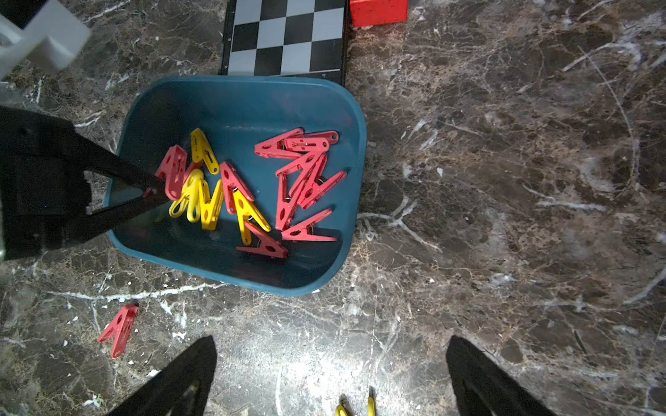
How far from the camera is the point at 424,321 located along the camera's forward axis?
0.697 feet

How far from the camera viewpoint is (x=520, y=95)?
219 mm

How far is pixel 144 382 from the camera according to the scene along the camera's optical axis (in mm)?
267

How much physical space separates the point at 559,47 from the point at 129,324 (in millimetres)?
527

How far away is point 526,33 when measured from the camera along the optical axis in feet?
0.738

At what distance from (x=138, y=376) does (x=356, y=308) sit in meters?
0.266

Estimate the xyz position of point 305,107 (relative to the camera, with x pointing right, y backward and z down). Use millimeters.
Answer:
(-23, -228, -96)

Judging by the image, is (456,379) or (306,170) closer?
(456,379)

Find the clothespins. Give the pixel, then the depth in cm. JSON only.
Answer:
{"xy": [306, 172], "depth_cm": 24.3}

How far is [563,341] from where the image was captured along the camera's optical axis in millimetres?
188

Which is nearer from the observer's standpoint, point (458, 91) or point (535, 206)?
point (535, 206)

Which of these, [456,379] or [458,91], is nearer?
[456,379]

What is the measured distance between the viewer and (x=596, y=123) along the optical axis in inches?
7.97

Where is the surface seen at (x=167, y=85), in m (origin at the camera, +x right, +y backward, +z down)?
(-0.160, -0.232, -0.119)

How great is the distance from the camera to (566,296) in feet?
0.627

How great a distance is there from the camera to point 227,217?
0.874 feet

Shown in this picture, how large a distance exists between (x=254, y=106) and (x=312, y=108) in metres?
0.067

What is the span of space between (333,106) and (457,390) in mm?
203
